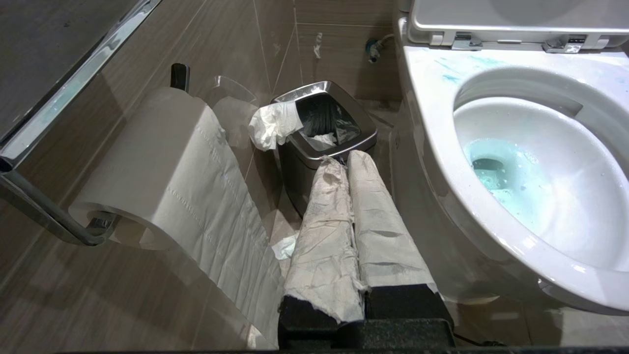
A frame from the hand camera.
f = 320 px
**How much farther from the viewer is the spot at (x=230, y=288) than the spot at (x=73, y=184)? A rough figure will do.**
about 6 centimeters

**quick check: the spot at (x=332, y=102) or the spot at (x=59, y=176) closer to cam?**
the spot at (x=59, y=176)

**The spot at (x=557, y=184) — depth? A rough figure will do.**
about 58 centimeters

